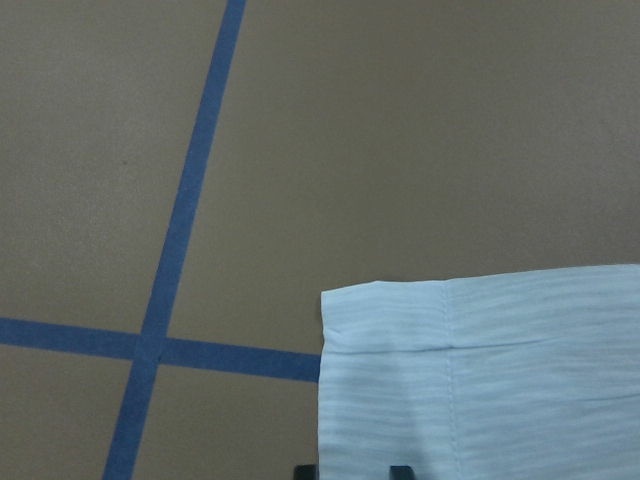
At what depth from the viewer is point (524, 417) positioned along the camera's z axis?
16.3cm

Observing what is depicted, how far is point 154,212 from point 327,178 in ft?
0.25

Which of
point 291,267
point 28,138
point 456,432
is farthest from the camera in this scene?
point 28,138

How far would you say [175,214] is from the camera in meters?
0.20

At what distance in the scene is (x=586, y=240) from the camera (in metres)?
0.19

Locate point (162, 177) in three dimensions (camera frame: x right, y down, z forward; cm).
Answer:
(-6.9, -2.8, 20.3)

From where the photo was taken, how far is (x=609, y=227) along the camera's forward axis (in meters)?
0.19

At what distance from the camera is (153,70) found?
8.91 inches

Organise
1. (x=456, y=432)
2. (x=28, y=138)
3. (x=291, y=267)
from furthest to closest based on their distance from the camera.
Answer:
1. (x=28, y=138)
2. (x=291, y=267)
3. (x=456, y=432)

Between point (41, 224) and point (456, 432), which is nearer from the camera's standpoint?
point (456, 432)

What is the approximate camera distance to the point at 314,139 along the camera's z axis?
210mm

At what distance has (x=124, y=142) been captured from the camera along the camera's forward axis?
210 mm

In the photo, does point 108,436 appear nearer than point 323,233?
Yes

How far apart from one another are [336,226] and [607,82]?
0.493 ft

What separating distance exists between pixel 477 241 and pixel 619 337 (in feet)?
0.20

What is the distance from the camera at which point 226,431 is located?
164mm

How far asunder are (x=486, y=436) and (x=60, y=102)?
232mm

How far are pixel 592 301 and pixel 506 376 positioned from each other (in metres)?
0.05

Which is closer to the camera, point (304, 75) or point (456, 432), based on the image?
point (456, 432)

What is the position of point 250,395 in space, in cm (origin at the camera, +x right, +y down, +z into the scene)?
(-2.5, 5.5, 16.8)

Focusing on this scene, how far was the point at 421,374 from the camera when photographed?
0.554 feet

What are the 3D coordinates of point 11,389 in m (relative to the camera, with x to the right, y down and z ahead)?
(-0.113, 0.054, 0.170)

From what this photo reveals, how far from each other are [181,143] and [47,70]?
8.3 cm
